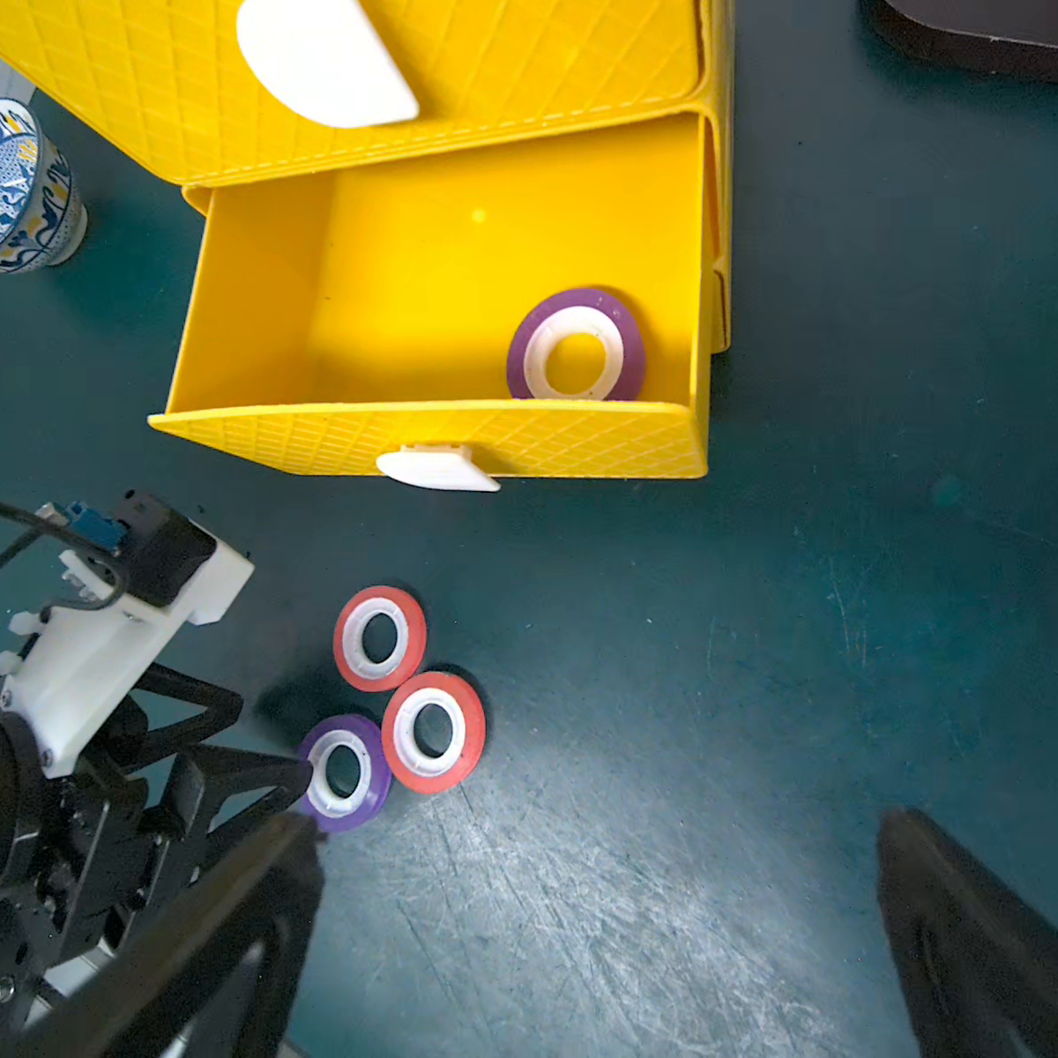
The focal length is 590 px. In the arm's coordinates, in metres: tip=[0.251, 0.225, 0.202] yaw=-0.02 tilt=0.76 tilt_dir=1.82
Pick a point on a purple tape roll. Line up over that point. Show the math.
Purple tape roll: pixel (586, 310)
Going straight down, the gripper lands at: (686, 748)
Error right in the image: about -0.036 m
Error up in the image: about 0.186 m
Image right, in the arm's axes = (cos(yaw), sin(yaw)) = (cos(-0.02), sin(-0.02)) = (1.000, -0.020)
Image up, in the arm's axes = (-sin(yaw), cos(yaw)) = (0.020, 1.000)
Move = error right * image right + error up * image up = -0.036 * (1.000, -0.020) + 0.186 * (0.020, 1.000) = (-0.032, 0.187) m
Goal = tip + move = (0.251, 0.225) + (-0.032, 0.187) = (0.219, 0.412) m
Distance to move = sqrt((-0.032)^2 + 0.187^2) = 0.190 m
Already lined up (within 0.02 m)? 0.190 >= 0.02, so no
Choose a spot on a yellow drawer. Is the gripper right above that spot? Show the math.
Yellow drawer: pixel (375, 277)
Going straight down, the gripper lands at: (686, 748)
Error right in the image: about -0.154 m
Error up in the image: about 0.224 m
Image right, in the arm's axes = (cos(yaw), sin(yaw)) = (cos(-0.02), sin(-0.02)) = (1.000, -0.020)
Image up, in the arm's axes = (-sin(yaw), cos(yaw)) = (0.020, 1.000)
Move = error right * image right + error up * image up = -0.154 * (1.000, -0.020) + 0.224 * (0.020, 1.000) = (-0.150, 0.227) m
Goal = tip + move = (0.251, 0.225) + (-0.150, 0.227) = (0.101, 0.452) m
Distance to move = sqrt((-0.150)^2 + 0.227^2) = 0.272 m
Lined up (within 0.02 m)? 0.272 >= 0.02, so no
